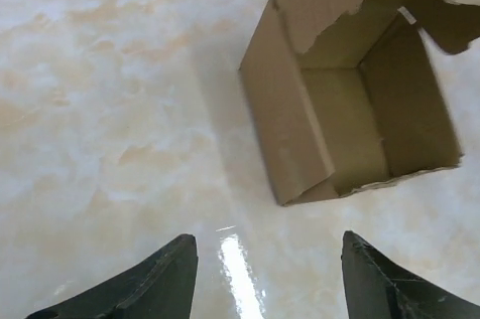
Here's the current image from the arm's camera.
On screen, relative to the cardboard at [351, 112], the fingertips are lower.
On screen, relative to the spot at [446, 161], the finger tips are lower.
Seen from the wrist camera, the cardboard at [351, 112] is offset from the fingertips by 63 millimeters to the right.
